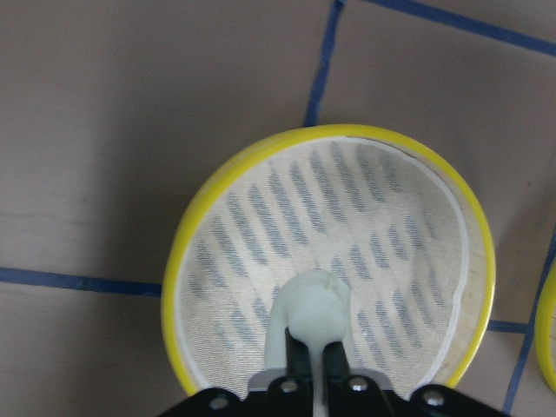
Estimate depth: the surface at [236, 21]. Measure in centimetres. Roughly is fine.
Around 28 cm
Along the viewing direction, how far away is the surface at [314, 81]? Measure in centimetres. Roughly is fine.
Around 29 cm
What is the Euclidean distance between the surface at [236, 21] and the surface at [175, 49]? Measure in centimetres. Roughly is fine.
Around 5 cm
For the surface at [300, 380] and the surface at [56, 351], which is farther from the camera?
The surface at [56, 351]
